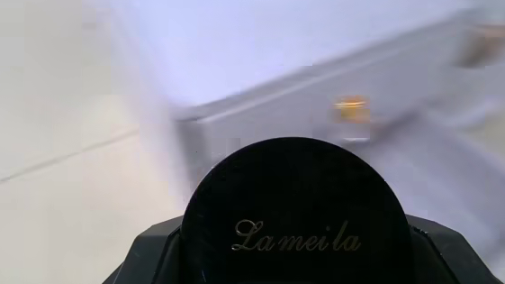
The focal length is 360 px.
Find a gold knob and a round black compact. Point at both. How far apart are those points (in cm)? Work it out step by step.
Gold knob: pixel (354, 107), depth ≈ 17.3 cm
Round black compact: pixel (297, 251), depth ≈ 7.5 cm
Offset across the image ≈ 6.7 cm
Depth offset = 17.3 − 7.5 = 9.8 cm
Total distance = √(offset across the image² + depth offset²) = √(6.7² + 9.8²) = 11.9 cm
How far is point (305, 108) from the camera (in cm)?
15.7
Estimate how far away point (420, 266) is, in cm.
7.5
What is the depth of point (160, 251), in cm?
7.1
